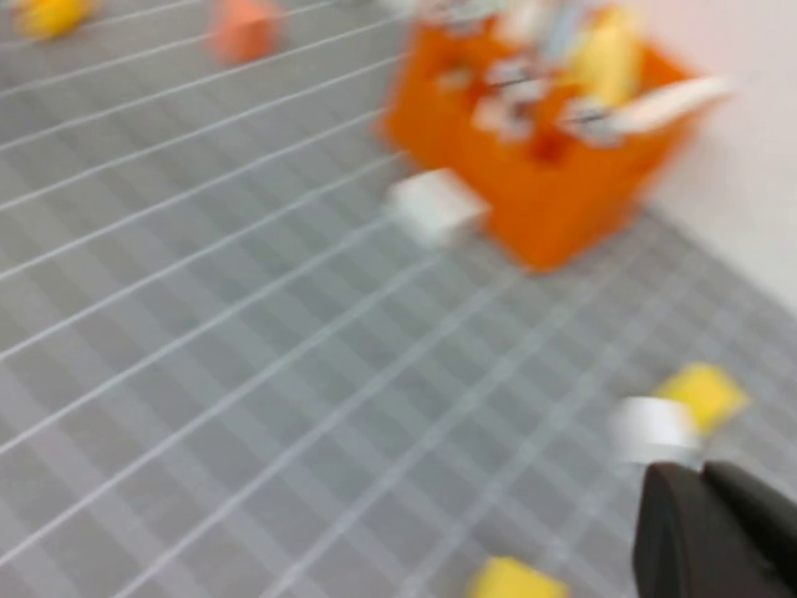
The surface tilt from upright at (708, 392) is 85°.
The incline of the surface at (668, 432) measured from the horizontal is 4°.
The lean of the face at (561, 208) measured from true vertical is 1°.
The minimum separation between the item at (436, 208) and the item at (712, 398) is 17.2 cm.
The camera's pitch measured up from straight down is 44°.
